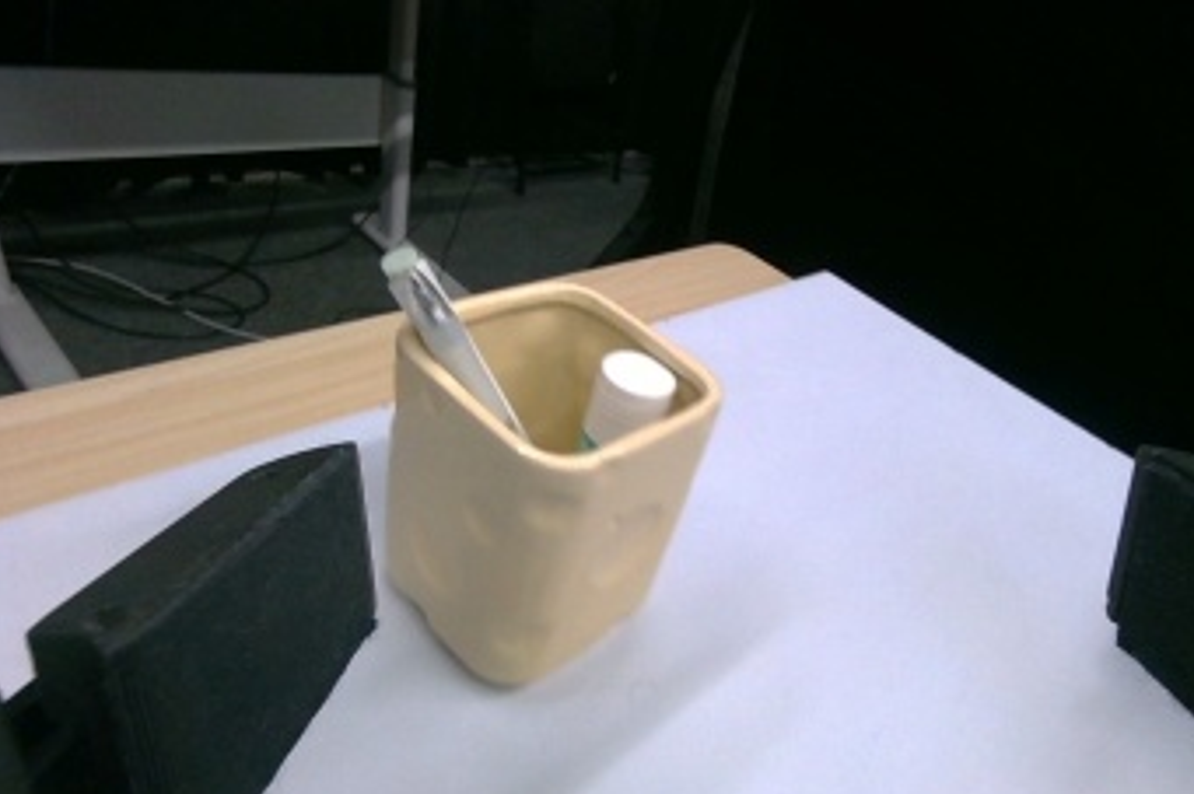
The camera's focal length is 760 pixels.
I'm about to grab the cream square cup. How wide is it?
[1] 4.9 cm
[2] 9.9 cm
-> [2] 9.9 cm
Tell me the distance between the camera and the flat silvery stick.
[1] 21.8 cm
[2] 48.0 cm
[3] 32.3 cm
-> [1] 21.8 cm
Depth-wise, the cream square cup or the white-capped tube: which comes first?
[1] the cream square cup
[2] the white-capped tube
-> [1] the cream square cup
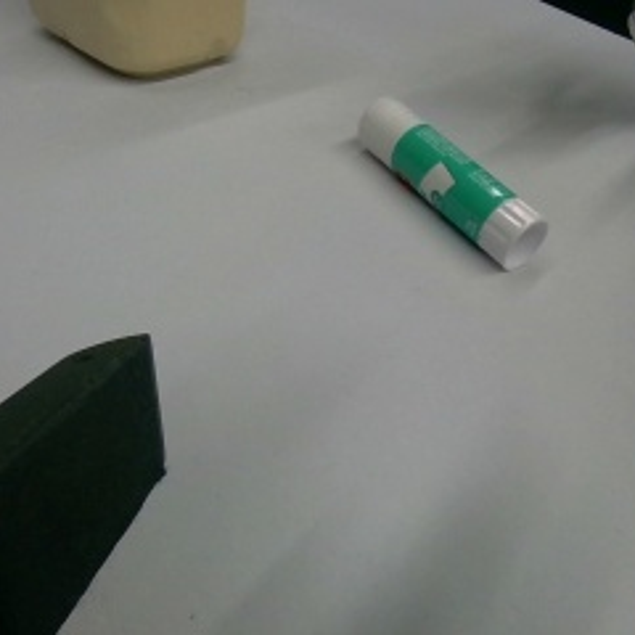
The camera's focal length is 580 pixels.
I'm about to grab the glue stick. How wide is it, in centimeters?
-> 2.6 cm
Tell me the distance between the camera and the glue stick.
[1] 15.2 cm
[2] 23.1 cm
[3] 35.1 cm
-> [2] 23.1 cm
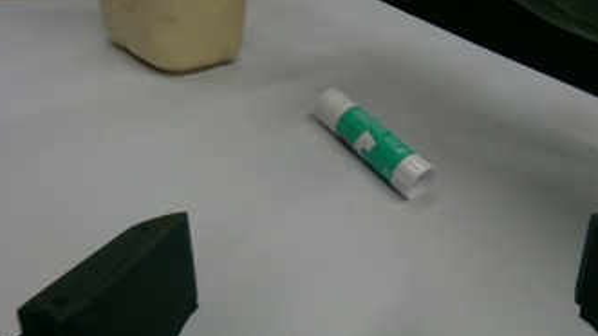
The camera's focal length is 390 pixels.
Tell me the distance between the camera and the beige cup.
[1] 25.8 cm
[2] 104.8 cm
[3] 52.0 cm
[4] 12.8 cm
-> [1] 25.8 cm
